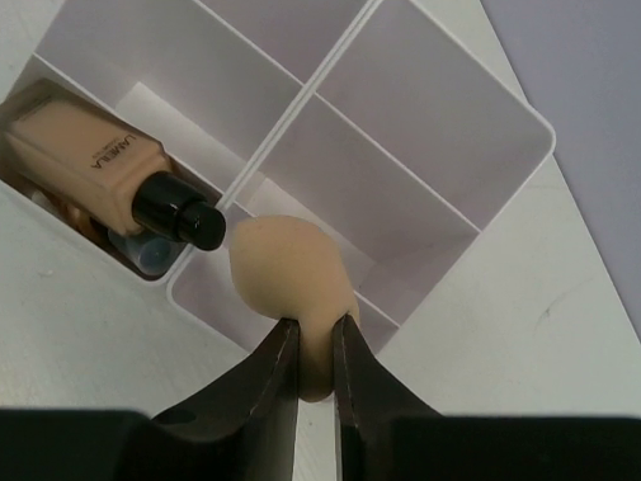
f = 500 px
As for the point at (248, 60) and the beige egg-shaped sponge at pixel (291, 269), the farther away is the point at (248, 60).
The distance from the camera to the dark cap at pixel (168, 206) exceeds that to the point at (353, 397) by 10.8 centimeters.
The white box at pixel (491, 111) lies at roughly 21.7 centimeters from the camera.
The point at (61, 297) sits 27.0 centimeters from the camera.
In this image, the depth of the point at (227, 183) is roughly 30.3 centimeters.
The point at (23, 37) appears at a camera distance of 29.1 centimeters.
Seen from the camera, the point at (136, 164) lies at a depth of 19.2 centimeters.
